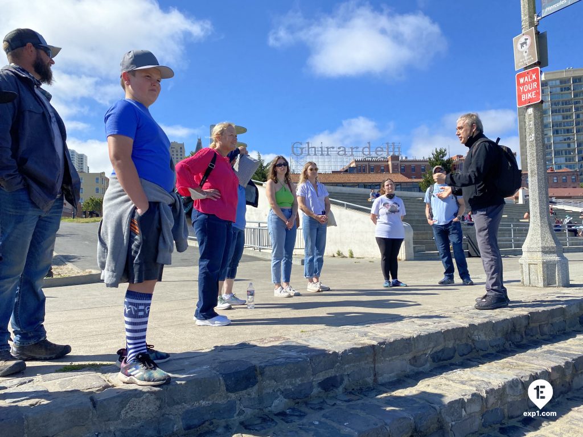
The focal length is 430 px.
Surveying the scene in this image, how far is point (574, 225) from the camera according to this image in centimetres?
2117

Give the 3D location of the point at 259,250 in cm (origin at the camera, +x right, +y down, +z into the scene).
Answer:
(-104, 102, 1388)

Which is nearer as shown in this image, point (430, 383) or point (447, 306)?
point (430, 383)

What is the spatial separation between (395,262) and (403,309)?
7.03 feet

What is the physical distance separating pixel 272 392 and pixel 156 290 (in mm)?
4002

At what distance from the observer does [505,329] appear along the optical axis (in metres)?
4.05

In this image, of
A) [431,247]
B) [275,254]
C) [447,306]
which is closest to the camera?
[447,306]

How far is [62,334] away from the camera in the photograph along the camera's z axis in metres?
3.54

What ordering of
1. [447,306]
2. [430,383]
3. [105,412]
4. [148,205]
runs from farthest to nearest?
[447,306] > [430,383] > [148,205] > [105,412]

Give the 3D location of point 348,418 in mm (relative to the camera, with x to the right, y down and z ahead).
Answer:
(328, 1160, 2482)

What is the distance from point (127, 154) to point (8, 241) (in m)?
0.91

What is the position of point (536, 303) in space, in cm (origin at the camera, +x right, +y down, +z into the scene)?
(272, 95, 476)

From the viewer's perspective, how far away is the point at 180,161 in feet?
13.2

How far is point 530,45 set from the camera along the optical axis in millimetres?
6262

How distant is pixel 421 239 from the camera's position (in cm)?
1489

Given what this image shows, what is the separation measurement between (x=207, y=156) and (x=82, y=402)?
244 centimetres

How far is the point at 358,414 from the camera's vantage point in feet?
8.31

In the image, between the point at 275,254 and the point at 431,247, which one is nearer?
the point at 275,254

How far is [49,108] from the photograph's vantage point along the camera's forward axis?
2.86 m

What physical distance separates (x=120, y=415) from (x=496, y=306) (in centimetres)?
378

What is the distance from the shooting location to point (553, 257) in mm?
6004

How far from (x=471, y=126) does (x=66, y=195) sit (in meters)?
4.15

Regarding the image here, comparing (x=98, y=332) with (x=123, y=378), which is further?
(x=98, y=332)
